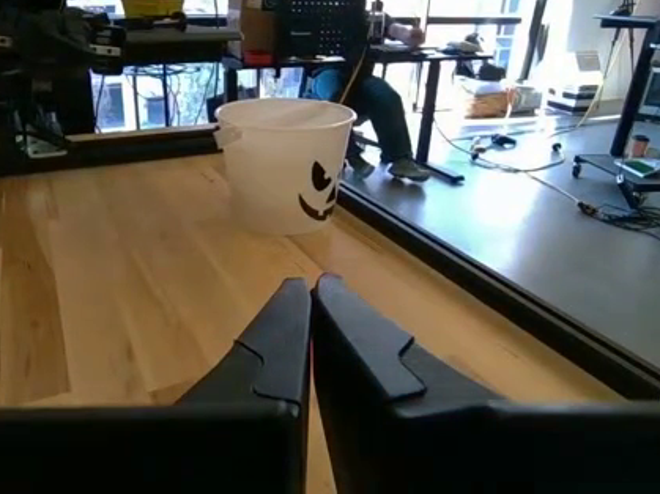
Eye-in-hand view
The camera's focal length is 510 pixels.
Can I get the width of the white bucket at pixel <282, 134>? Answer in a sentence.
The white bucket at pixel <282, 134> is approximately 11.5 centimetres in width.

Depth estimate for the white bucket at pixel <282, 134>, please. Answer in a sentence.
The camera is separated from the white bucket at pixel <282, 134> by 47.6 centimetres.

